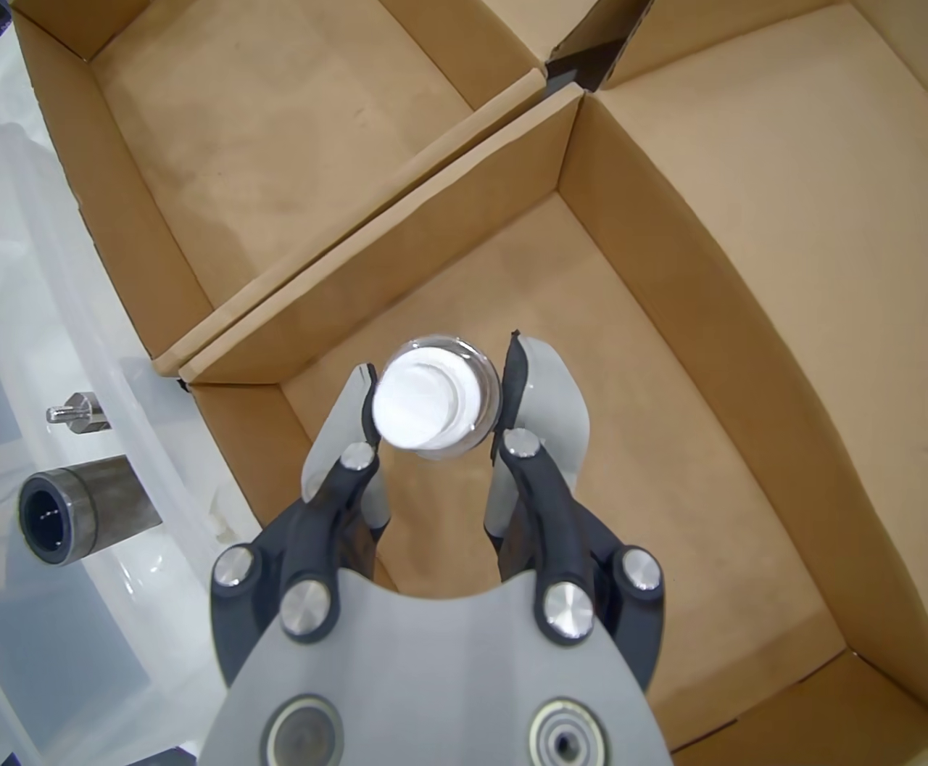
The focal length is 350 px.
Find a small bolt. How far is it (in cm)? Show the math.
Location: (75, 411)
Endpoints: (73, 394), (80, 434)
Apparent span = √((80 - 73)² + (434 - 394)²) = 41 px
Real span ≈ 2.3 cm
Depth = focal length × real span / apparent span = 350 × 2.3 / 41 = 19.6 cm
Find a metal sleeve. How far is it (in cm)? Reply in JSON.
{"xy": [78, 503], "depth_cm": 16.4}
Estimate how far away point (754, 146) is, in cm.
12.5
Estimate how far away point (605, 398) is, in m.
0.185
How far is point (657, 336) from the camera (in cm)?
18.0
